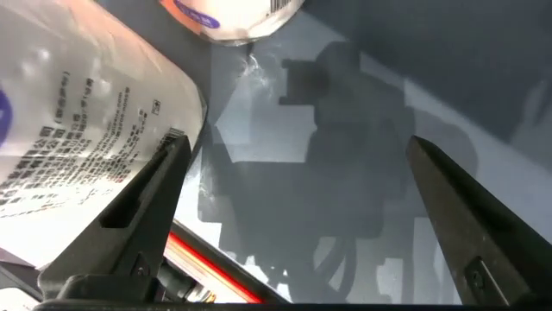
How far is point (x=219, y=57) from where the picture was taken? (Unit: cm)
16.7 centimetres
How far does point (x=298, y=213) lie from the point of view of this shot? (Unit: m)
0.158 metres
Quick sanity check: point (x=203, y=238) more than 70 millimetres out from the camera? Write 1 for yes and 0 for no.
1
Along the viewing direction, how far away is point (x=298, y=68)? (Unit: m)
0.164 metres
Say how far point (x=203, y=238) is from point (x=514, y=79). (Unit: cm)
19.6 centimetres
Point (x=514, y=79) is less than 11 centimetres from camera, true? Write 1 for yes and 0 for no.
0
